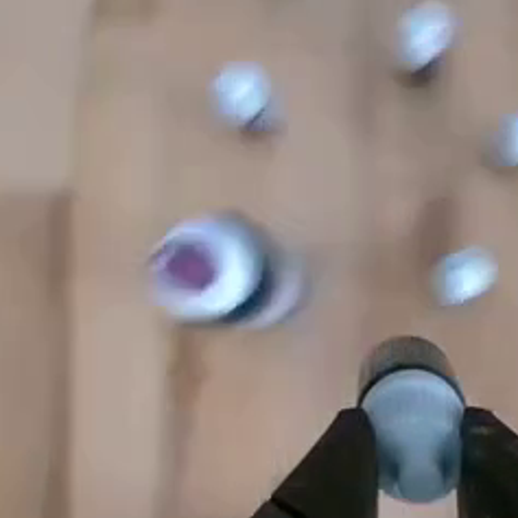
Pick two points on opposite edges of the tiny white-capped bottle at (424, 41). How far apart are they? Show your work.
True size ≈ 1.9 cm
Edge pixels: (398, 28), (445, 51)
Size in the image = sqrt((445 - 398)^2 + (51 - 28)^2) = 52 px
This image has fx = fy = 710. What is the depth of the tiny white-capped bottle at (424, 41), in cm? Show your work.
Depth = focal length * true size / size in the image = 710 * 1.9 / 52 = 25.9 cm
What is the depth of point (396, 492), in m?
0.102
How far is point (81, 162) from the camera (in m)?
0.301
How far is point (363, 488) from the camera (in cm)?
7.9
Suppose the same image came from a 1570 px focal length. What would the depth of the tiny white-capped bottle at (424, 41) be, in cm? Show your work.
Depth = focal length * true size / size in the image = 1570 * 1.9 / 52 = 57.4 cm
